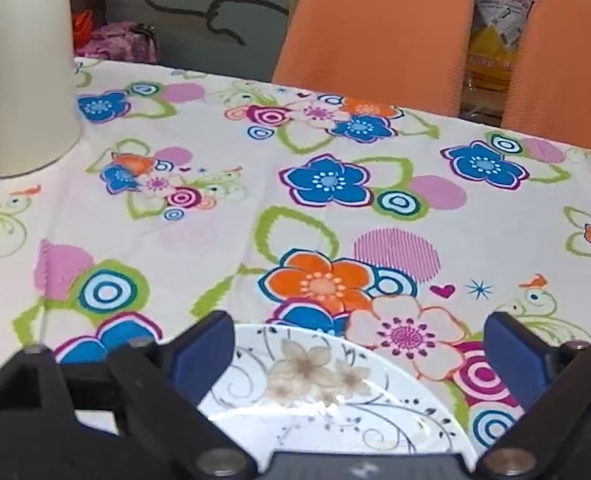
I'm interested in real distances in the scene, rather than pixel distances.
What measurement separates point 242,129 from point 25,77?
0.215m

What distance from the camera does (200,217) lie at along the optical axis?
36.0 cm

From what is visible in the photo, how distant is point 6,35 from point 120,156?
15.2 centimetres

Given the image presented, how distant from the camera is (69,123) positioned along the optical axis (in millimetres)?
407

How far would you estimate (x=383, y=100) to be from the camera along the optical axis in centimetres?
90.0

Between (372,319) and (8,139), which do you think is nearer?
(372,319)

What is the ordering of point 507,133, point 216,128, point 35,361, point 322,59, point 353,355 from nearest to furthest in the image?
point 35,361
point 353,355
point 216,128
point 507,133
point 322,59

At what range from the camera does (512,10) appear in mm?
1081

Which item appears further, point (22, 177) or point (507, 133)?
point (507, 133)

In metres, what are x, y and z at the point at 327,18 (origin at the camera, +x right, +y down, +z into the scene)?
(0.052, -0.430, 0.885)

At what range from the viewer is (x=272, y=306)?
0.978ft

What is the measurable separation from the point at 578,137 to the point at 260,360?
2.937 feet

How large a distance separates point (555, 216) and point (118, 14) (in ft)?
5.389

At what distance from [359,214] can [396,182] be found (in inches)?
2.50

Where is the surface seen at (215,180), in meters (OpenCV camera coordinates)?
(-0.067, -0.048, 0.398)

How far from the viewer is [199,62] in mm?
1584

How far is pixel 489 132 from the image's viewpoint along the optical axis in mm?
512

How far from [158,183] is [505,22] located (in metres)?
1.086

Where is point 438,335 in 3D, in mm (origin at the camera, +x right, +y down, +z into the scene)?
(85, 59, 286)

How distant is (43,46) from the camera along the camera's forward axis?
1.114 feet

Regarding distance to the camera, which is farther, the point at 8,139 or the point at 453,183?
the point at 453,183

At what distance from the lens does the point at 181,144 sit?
43.9 cm

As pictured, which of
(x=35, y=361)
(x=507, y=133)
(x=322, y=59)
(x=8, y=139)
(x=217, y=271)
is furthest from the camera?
(x=322, y=59)
